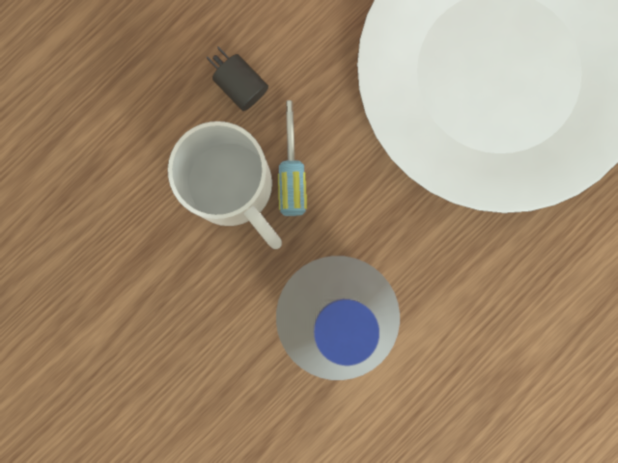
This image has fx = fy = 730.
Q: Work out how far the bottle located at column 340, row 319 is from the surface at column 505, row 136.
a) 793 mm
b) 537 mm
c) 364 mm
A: c
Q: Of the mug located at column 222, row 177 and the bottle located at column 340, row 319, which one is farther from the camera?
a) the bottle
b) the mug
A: b
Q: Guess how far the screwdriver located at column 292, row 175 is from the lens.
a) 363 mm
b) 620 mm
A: b
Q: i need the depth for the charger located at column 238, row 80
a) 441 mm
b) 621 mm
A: b
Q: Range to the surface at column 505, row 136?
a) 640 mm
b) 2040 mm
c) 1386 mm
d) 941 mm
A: a
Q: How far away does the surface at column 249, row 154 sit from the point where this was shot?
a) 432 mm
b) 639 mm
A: b
